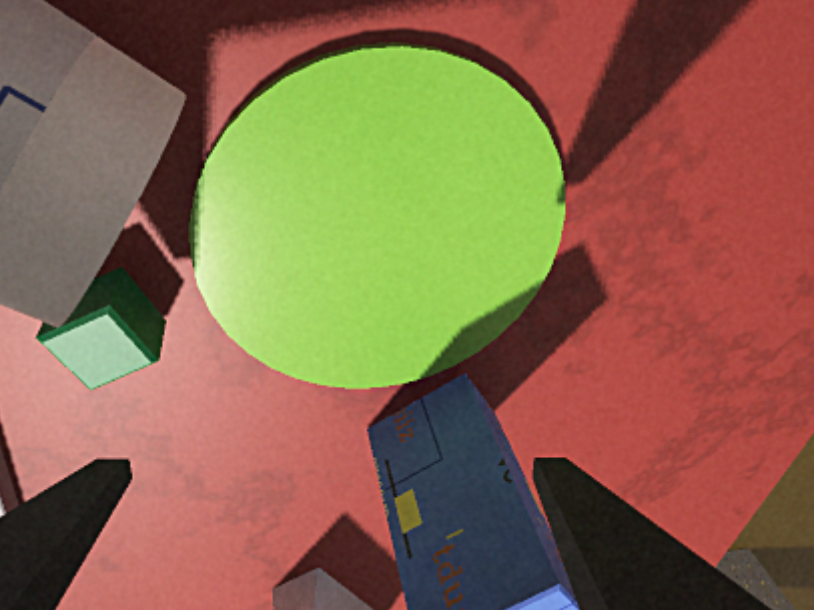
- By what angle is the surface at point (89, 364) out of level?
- Roughly 0°
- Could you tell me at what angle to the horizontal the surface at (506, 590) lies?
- Roughly 90°
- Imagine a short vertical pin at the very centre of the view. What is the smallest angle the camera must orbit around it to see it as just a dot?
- Roughly 38°
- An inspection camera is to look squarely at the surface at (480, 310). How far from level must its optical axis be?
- Roughly 90°
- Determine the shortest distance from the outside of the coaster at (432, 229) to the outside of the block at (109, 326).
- Roughly 1.2 cm
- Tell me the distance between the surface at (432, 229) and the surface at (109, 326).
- Roughly 7.6 cm
